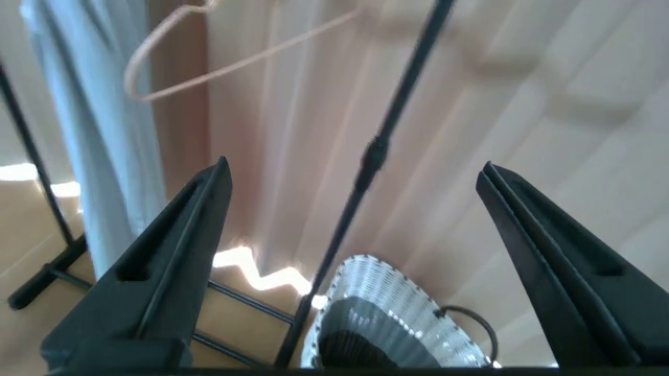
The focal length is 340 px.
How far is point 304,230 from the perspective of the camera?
102.7cm

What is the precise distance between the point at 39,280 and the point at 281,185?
72.8 centimetres

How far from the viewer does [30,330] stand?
0.849 m

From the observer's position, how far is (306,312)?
40.33 inches

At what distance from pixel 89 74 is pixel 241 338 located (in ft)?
2.854

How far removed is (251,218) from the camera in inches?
40.90

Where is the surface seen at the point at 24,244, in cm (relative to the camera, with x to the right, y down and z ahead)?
(-91.9, 16.2, 97.2)

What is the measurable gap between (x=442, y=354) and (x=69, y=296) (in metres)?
1.005

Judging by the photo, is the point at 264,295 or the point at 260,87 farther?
the point at 264,295

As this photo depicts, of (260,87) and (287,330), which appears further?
(287,330)

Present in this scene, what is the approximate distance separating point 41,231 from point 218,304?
23.12 inches

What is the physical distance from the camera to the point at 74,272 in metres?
0.971

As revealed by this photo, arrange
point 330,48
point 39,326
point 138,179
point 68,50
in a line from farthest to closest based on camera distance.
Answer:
point 39,326
point 330,48
point 138,179
point 68,50

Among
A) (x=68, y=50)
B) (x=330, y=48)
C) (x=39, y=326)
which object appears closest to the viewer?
(x=68, y=50)

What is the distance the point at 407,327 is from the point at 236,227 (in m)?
0.598

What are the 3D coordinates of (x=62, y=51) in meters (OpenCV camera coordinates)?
(-0.258, -0.130, 0.311)

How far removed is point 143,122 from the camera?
0.436m

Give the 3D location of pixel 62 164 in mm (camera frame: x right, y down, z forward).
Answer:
(-835, -78, 1008)

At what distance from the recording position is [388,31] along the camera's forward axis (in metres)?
0.594

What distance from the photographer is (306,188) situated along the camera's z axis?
35.53 inches

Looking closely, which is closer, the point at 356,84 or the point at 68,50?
the point at 68,50

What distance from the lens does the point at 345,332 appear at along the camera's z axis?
3.014 ft

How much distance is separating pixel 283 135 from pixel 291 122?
4.4 centimetres
